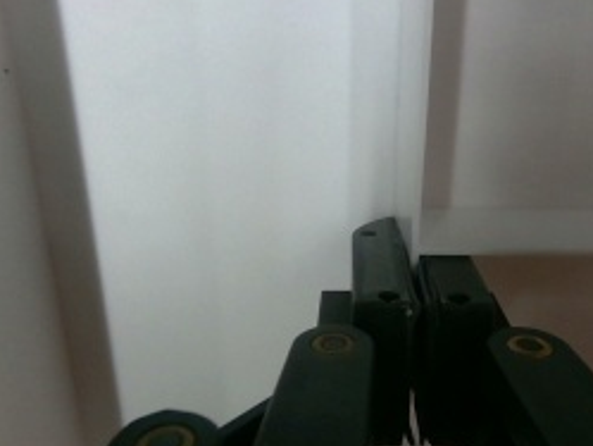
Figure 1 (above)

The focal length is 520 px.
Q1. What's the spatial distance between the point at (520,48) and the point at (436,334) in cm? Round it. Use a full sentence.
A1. Measured point to point, the point at (520,48) and the point at (436,334) are 11 centimetres apart.

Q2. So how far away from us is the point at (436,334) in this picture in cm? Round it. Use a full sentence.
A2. From where the picture was taken, the point at (436,334) is about 8 centimetres away.

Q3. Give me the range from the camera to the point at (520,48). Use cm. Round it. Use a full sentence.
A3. The distance from the camera to the point at (520,48) is 15 centimetres.

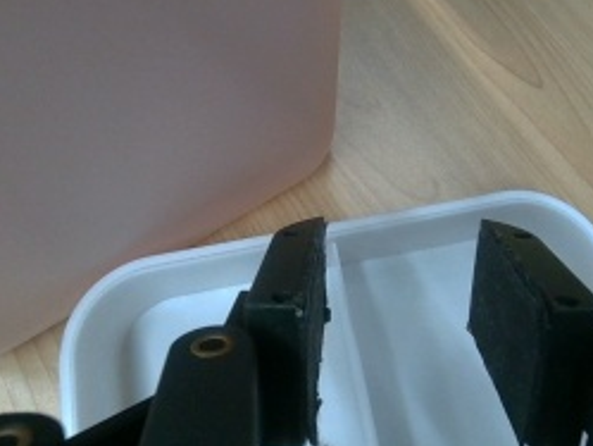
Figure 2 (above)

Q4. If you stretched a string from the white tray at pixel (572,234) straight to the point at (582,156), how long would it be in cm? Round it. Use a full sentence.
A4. The real-world distance between the white tray at pixel (572,234) and the point at (582,156) is approximately 5 centimetres.

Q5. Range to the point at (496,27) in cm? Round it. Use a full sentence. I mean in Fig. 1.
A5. The scene depth at the point at (496,27) is 14 centimetres.

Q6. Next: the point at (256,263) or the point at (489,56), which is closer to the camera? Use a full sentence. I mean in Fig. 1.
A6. In the depth comparison of the point at (256,263) and the point at (489,56), the closer one is the point at (489,56).

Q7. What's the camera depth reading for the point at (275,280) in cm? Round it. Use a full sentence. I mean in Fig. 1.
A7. Along the camera's viewing axis, the point at (275,280) is 18 centimetres out.

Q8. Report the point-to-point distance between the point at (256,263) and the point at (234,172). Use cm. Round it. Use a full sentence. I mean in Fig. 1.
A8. The segment joining the point at (256,263) and the point at (234,172) has a length of 3 centimetres.

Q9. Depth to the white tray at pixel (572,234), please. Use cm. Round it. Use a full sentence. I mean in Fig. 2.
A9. Seen from the camera, the white tray at pixel (572,234) lies at a depth of 15 centimetres.

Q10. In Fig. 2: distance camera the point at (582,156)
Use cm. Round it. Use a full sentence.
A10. Relative to the camera, the point at (582,156) sits at a depth of 18 centimetres.

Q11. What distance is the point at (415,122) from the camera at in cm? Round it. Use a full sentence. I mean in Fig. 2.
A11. The point at (415,122) sits 19 centimetres from the camera.

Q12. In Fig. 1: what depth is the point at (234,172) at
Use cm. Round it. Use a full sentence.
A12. Judging by eye, the point at (234,172) is 17 centimetres from the camera.

